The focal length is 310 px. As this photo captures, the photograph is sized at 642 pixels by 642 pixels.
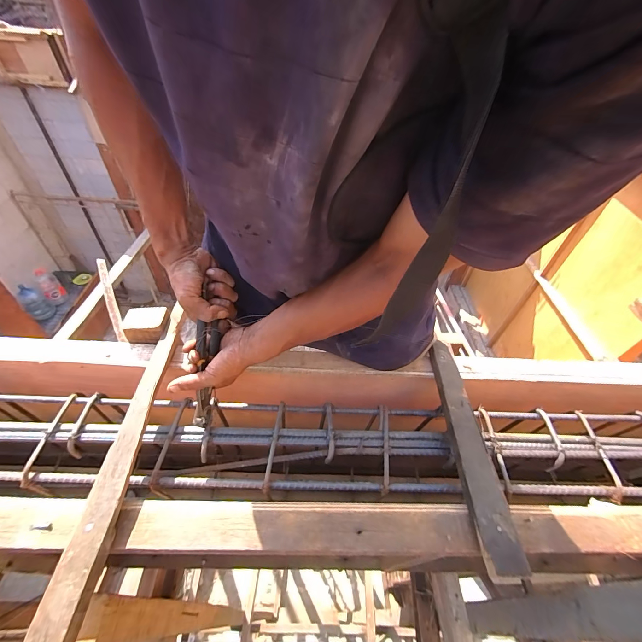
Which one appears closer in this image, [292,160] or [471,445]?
[292,160]

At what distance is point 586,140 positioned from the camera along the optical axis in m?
0.136

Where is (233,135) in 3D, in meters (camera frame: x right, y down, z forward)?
(-0.054, -0.113, 0.190)

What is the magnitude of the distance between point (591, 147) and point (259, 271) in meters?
0.252

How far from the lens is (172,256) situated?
425 millimetres

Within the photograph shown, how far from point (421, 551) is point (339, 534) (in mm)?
105

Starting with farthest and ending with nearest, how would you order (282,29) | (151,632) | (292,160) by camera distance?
(151,632), (292,160), (282,29)

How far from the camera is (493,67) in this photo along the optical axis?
0.130 metres

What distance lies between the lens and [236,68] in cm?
16.0

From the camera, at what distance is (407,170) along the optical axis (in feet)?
0.694

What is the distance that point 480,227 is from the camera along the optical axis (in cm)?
18.6

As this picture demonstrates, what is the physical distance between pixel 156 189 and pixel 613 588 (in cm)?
71.2

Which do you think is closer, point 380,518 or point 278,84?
point 278,84

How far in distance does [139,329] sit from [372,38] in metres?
0.534

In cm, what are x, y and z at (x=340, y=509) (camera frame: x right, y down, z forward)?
(2.6, 25.4, 40.8)

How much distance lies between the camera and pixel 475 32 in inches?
5.02

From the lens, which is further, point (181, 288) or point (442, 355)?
point (442, 355)

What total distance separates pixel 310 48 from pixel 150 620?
0.769 metres

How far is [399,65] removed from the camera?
14.3 cm

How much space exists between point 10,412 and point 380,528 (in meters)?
0.701

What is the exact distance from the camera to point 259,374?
0.542 metres

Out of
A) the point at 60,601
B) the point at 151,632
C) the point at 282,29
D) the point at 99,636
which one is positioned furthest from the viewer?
the point at 151,632

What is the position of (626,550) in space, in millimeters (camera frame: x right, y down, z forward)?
(392, 296, 389)
